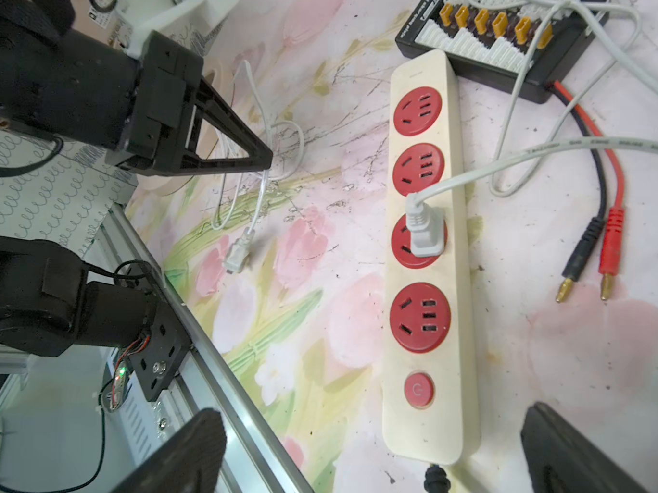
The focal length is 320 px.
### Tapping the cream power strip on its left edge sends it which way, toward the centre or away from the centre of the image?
away from the centre

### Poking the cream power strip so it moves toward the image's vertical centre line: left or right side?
right

